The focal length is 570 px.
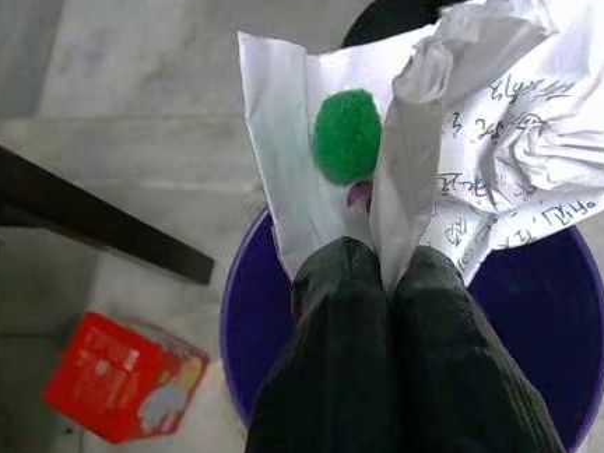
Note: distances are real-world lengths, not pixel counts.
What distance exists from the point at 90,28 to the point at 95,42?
2.8cm

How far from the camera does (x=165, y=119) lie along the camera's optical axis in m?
0.835

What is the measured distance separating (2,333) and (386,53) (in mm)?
857

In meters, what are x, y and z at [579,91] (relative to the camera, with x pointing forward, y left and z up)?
(0.101, -0.050, 0.024)

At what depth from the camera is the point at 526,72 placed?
107 mm

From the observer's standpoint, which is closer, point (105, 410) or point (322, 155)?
point (322, 155)

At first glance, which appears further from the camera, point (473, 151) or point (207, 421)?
point (207, 421)

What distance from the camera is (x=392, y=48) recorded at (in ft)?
0.414

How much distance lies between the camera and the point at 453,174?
114mm

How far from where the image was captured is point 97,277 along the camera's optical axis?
799 mm

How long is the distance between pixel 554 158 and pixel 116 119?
82.6cm

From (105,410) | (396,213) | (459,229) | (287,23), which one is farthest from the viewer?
(287,23)

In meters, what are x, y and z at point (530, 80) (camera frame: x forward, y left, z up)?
(0.106, -0.043, 0.028)

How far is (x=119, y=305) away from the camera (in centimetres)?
78.0

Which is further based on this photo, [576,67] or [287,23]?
[287,23]

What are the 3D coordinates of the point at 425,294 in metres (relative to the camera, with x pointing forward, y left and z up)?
(0.076, -0.017, -0.009)

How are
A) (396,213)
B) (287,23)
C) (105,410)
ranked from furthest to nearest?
1. (287,23)
2. (105,410)
3. (396,213)

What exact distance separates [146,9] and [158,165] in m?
0.254

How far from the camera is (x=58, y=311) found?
809 millimetres

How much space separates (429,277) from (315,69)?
2.48 inches

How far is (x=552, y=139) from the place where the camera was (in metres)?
0.106

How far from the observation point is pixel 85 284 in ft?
2.631
